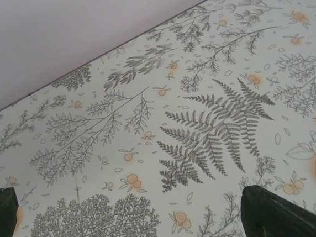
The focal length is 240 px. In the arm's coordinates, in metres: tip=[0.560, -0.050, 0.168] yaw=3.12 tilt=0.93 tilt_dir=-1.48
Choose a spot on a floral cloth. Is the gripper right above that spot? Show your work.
Floral cloth: pixel (197, 120)
Going straight down, the gripper lands at: (152, 223)
Error right in the picture ~ 0.057 m
Error up in the picture ~ 0.104 m
Picture right, in the arm's axes = (cos(yaw), sin(yaw)) = (cos(3.12), sin(3.12)) = (-1.000, 0.022)
Picture up, in the arm's axes = (-sin(yaw), cos(yaw)) = (-0.022, -1.000)
Move = error right * picture right + error up * picture up = 0.057 * (-1.000, 0.022) + 0.104 * (-0.022, -1.000) = (-0.059, -0.103) m
Target = tip + move = (0.560, -0.050) + (-0.059, -0.103) = (0.501, -0.153) m
Distance to move = sqrt((-0.059)**2 + (-0.103)**2) = 0.119 m
Lined up (within 0.02 m)? 0.119 >= 0.02, so no
